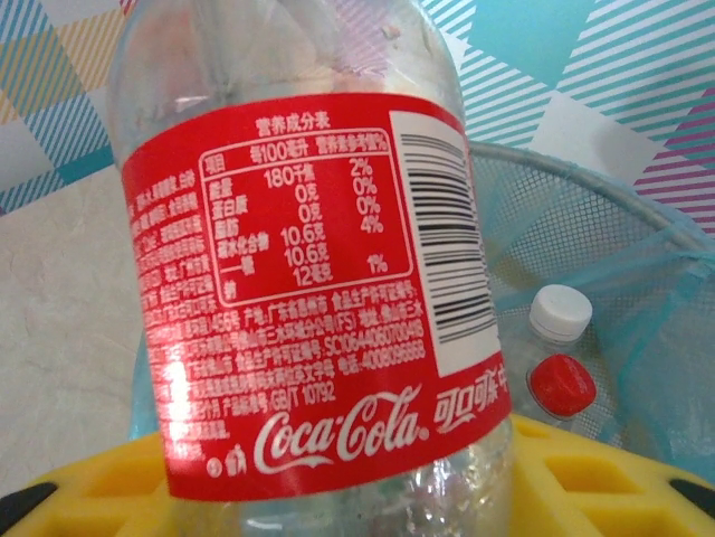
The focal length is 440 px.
(1) Need depth of the spot at (x=527, y=84) from the camera.
Solution: 353 mm
(2) what depth is the spot at (x=492, y=105) at
Solution: 388 mm
(3) Can you tell how far the spot at (x=403, y=66) is from the camera?
Solution: 63 mm
(4) Nearer to camera: the spot at (x=45, y=210), or the spot at (x=415, y=36)?
Solution: The spot at (x=415, y=36)
(5) the depth at the spot at (x=375, y=64)?
Solution: 60 mm
(6) Measure the straight-line distance from the spot at (x=403, y=66) to the spot at (x=375, y=64).
Solution: 5 mm
(7) What distance is there between the spot at (x=616, y=339) and the spot at (x=415, y=36)?
Solution: 251 mm
(8) Estimate the distance from the camera to the spot at (x=616, y=339).
Solution: 257 mm
